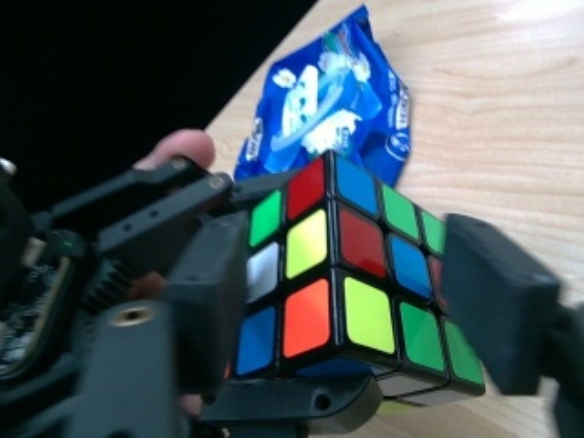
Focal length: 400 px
Query: distance from camera to the point at (457, 150), in metres?
Result: 0.24
Query: Let me know the depth of the point at (210, 236). Report lengths in metres.
Result: 0.09
Query: what is distance of the point at (581, 271) to the camera
Report lengths in metres.
Result: 0.16
